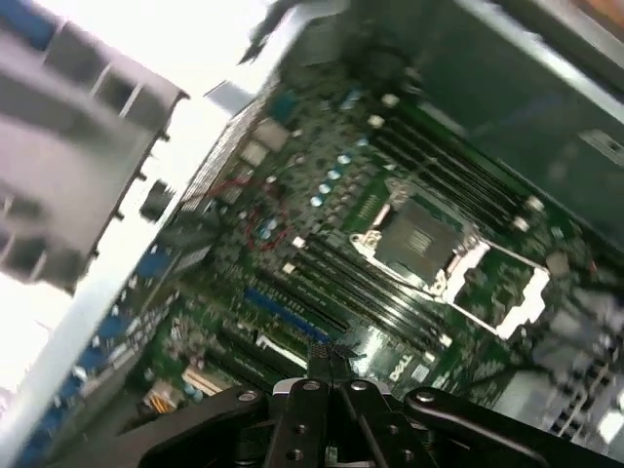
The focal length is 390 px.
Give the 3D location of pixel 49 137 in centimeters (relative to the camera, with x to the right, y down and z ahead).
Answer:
(-22.2, -8.5, 32.2)

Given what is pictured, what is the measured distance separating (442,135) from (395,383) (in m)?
0.22

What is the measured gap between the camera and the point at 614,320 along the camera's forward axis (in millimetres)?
351

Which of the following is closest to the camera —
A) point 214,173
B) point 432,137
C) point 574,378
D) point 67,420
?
point 67,420

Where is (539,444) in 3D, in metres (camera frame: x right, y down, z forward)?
(0.049, 0.044, 0.081)

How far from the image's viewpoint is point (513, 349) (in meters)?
0.34

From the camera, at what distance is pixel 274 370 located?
328 mm

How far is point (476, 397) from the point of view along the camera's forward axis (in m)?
0.34

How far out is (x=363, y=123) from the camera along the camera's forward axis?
315 millimetres

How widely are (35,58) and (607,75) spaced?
362 millimetres

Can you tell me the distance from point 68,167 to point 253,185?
0.16 meters

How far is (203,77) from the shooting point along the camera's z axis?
0.33 m

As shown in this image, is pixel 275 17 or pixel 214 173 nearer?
pixel 275 17

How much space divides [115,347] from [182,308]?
4.21 inches

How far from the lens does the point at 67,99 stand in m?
0.32

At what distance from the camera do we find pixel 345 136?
318 mm

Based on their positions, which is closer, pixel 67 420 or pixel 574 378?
pixel 67 420

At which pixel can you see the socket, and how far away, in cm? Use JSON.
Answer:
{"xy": [419, 239], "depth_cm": 32.6}
